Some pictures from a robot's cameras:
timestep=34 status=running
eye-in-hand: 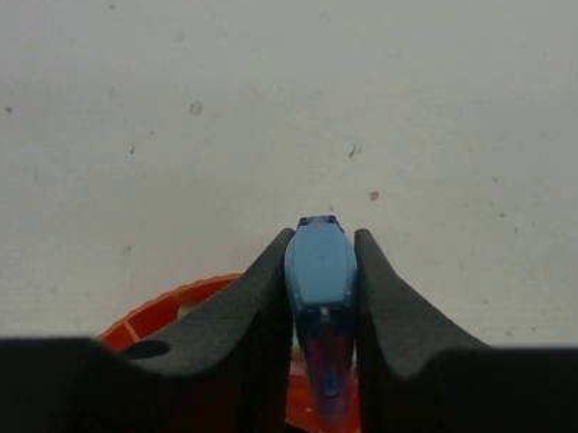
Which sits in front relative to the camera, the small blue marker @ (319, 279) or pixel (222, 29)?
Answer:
The small blue marker @ (319, 279)
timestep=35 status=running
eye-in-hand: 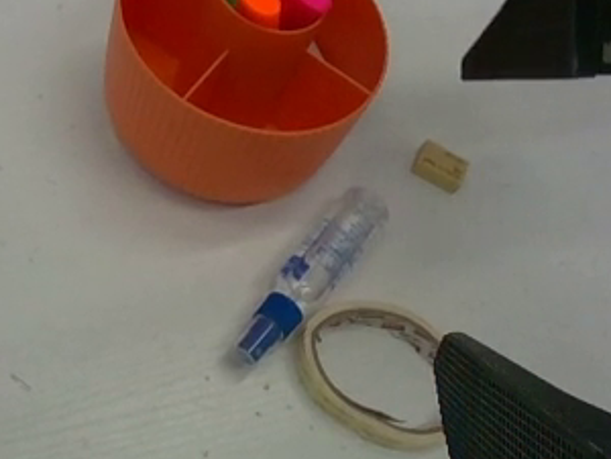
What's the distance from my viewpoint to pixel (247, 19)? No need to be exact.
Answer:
Approximately 15 inches
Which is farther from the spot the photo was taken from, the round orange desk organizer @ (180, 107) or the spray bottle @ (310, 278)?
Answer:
The spray bottle
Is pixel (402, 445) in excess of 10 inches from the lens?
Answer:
Yes
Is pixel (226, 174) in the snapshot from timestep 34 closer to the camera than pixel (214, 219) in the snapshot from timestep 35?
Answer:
Yes
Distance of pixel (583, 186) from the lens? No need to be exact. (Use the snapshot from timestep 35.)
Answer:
Approximately 23 inches
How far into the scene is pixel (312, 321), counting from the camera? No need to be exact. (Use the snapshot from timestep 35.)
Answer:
Approximately 17 inches
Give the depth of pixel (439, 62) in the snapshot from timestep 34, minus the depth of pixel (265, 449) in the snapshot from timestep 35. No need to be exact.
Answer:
-4 inches
